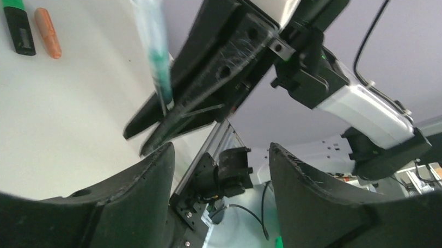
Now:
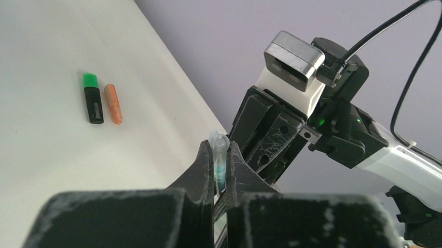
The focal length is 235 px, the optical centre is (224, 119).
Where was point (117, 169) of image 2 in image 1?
[57, 110]
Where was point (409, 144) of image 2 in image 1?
[367, 84]
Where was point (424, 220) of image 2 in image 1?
[371, 157]
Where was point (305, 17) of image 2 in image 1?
out of view
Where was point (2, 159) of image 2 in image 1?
out of view
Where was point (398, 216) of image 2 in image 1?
[350, 155]
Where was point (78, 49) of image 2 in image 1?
out of view
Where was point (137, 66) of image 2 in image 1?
out of view
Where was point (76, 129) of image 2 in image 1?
out of view
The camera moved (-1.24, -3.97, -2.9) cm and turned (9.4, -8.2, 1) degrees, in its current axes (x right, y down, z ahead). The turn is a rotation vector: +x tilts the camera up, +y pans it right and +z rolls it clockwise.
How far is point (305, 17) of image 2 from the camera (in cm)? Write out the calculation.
Match in image 1: out of view, so can't triangulate
Depth ~ 63.3 cm
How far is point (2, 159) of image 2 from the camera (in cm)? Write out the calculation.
Match in image 1: out of view, so can't triangulate
Depth ~ 30.6 cm
